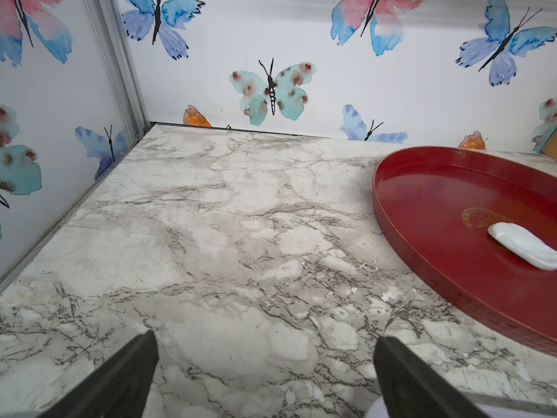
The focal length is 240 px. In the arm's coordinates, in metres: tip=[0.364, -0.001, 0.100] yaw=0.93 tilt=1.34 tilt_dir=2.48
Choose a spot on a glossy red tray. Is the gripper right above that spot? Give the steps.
Glossy red tray: pixel (444, 192)
Spot straight below the gripper: (257, 410)
Gap right in the picture ≈ 0.260 m
Gap up in the picture ≈ 0.231 m
Picture right, in the arm's axes = (cos(yaw), sin(yaw)) = (cos(0.93), sin(0.93)) = (0.598, 0.802)
Picture up, in the arm's axes = (-sin(yaw), cos(yaw)) = (-0.802, 0.598)
Move = gap right × picture right + gap up × picture up = 0.260 × (0.598, 0.802) + 0.231 × (-0.802, 0.598) = (-0.030, 0.347) m
Goal = tip + move = (0.364, -0.001) + (-0.030, 0.347) = (0.334, 0.346) m
Length of the move = √((-0.030)² + 0.347²) = 0.348 m
Lined up (within 0.02 m)? 0.348 ≥ 0.02, so no
